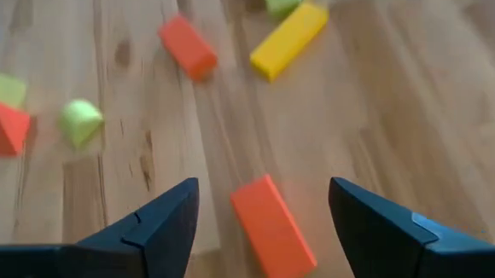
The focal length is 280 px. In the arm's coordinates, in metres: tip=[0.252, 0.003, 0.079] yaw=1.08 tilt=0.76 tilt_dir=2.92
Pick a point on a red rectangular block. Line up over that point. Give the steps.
Red rectangular block: at (274, 230)
Going straight down, the gripper lands at: (283, 208)
Error right in the picture ≈ -0.006 m
Error up in the picture ≈ -0.012 m
Picture right, in the arm's axes = (cos(yaw), sin(yaw)) = (cos(1.08), sin(1.08)) = (0.471, 0.882)
Picture up, in the arm's axes = (-sin(yaw), cos(yaw)) = (-0.882, 0.471)
Move = error right × picture right + error up × picture up = -0.006 × (0.471, 0.882) + (-0.012) × (-0.882, 0.471) = (0.008, -0.011) m
Target = tip + move = (0.252, 0.003) + (0.008, -0.011) = (0.260, -0.008) m
Length of the move = √(0.008² + (-0.011)²) = 0.014 m
Lined up before moving (within 0.02 m)? 0.014 < 0.02, so yes
